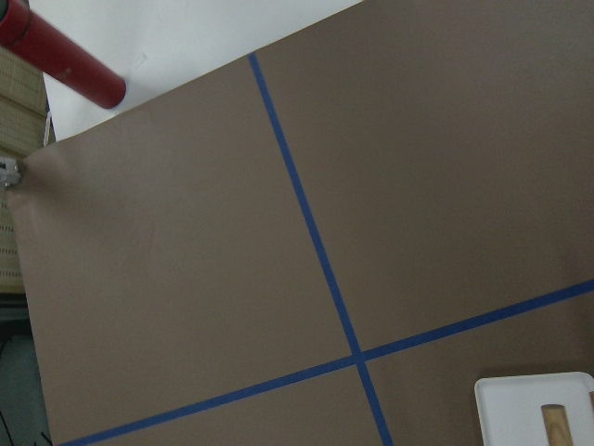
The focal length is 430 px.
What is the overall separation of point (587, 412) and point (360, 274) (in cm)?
24.5

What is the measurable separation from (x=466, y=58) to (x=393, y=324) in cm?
30.7

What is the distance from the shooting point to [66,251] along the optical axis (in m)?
0.574

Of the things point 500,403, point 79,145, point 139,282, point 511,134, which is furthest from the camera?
point 79,145

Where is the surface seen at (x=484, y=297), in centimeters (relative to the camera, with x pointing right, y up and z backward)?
(18.9, -7.3, -43.8)

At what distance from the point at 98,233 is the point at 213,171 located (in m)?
0.177

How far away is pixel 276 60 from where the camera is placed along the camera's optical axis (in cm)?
54.3

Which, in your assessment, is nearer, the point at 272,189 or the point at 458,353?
the point at 458,353

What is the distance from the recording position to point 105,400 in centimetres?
52.4

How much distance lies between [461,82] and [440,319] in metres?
0.261

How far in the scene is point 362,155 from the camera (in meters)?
0.495

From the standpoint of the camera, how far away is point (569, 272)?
0.422 m

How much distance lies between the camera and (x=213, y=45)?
2.148 ft

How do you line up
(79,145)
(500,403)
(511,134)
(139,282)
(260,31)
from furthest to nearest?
(260,31), (79,145), (139,282), (511,134), (500,403)

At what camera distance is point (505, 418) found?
16.27 inches

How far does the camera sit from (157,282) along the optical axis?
533 millimetres

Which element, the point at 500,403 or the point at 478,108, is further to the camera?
the point at 478,108

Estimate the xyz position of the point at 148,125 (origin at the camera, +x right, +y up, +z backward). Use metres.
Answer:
(-0.198, 0.133, -0.575)

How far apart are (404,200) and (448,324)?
0.138 m

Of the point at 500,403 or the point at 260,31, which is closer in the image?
the point at 500,403

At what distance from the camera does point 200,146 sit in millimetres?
550

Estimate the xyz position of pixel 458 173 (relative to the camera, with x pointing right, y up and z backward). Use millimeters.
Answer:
(174, 56, -465)

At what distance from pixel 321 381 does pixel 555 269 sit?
0.263m
